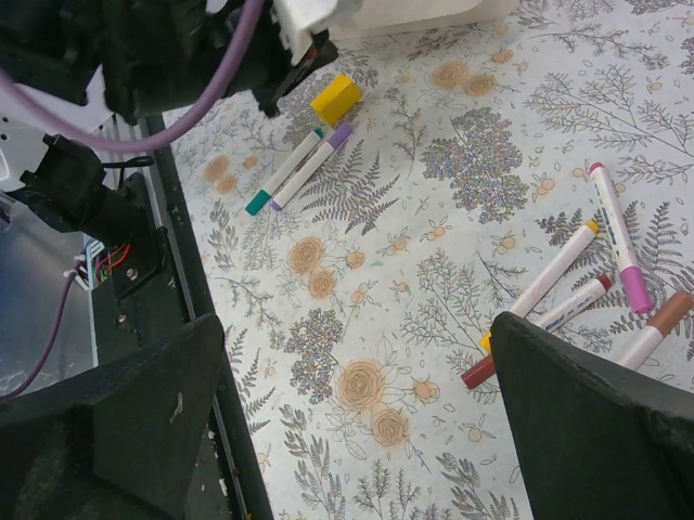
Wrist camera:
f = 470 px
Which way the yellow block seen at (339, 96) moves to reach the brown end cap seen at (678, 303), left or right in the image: right.
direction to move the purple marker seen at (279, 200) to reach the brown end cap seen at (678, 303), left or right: right
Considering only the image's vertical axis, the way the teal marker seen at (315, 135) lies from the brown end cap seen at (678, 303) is up.
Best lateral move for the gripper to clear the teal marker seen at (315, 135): right.
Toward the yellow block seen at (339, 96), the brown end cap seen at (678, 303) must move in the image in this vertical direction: up.
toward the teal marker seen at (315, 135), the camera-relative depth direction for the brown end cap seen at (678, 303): farther
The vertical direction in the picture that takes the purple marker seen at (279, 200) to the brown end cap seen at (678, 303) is down.
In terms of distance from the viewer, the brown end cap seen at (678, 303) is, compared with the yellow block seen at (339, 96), closer.
